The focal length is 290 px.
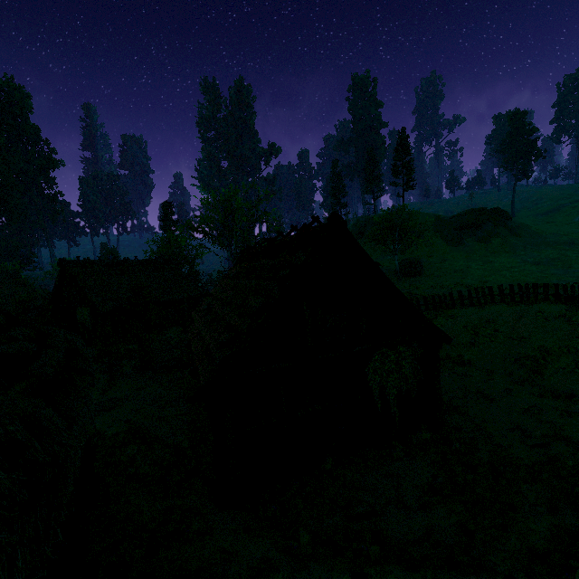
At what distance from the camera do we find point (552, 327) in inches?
600

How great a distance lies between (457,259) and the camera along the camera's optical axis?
45406 millimetres

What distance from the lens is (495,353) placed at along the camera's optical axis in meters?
16.5

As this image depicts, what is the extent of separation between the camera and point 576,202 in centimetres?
6594

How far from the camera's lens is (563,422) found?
10.6m

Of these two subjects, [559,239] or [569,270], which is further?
[559,239]

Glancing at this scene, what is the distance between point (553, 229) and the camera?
2024 inches

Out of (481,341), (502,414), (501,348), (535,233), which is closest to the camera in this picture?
(502,414)

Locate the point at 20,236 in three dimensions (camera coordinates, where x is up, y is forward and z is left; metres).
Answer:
(14.05, 76.88, 71.47)

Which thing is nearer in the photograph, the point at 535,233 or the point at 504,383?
the point at 504,383

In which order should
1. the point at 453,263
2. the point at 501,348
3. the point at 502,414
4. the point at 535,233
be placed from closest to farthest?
the point at 502,414 < the point at 501,348 < the point at 453,263 < the point at 535,233

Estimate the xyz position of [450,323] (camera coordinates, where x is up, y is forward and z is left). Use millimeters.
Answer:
(-2373, 20250, -11296)

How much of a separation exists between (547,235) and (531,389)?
48.7 metres

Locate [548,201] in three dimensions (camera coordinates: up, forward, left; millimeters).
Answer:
(22433, 73625, -65917)

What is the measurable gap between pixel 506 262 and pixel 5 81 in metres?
113

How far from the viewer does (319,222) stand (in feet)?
33.3

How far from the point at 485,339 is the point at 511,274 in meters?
23.7

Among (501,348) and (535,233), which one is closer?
(501,348)

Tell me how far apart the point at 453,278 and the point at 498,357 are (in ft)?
79.6

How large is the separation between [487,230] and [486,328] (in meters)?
38.9

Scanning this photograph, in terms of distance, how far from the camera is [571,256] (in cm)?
3800

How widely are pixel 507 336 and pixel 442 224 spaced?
41.2 meters

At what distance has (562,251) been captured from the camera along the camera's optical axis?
40.3 m
